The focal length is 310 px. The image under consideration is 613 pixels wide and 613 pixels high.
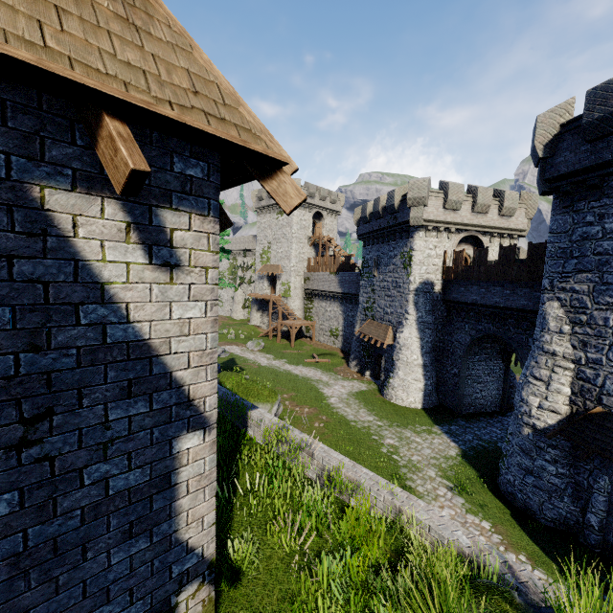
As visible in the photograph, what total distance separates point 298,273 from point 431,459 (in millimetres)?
33903

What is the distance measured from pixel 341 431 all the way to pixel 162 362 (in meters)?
17.8

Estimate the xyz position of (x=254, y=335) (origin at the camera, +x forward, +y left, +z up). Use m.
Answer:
(47.81, 8.14, -4.56)

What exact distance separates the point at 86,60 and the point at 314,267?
4414 cm

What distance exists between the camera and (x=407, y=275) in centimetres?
2423

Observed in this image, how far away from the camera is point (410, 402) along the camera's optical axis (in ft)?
78.0

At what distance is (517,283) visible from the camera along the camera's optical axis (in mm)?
18047

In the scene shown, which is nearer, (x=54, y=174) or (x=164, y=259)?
(x=54, y=174)

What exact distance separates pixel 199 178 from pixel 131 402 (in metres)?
2.39

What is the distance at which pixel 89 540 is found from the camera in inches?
113

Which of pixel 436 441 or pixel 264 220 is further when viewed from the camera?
pixel 264 220

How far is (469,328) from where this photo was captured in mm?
22172

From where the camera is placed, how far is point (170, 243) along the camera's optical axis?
312 cm

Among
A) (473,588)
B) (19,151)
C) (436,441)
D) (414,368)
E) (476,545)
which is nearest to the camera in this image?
(19,151)

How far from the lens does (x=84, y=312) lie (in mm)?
2680

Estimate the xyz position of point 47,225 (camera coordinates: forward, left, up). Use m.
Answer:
(2.45, 2.07, 0.65)

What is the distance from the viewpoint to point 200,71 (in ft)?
10.2

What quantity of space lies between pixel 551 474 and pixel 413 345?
11.8 metres

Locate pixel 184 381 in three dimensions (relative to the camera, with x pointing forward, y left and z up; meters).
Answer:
(3.37, 1.34, -0.83)

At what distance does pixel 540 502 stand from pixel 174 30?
18567 millimetres

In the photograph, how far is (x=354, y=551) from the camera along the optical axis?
532cm

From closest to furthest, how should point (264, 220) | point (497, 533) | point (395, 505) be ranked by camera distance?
1. point (395, 505)
2. point (497, 533)
3. point (264, 220)

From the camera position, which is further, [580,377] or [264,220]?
[264,220]
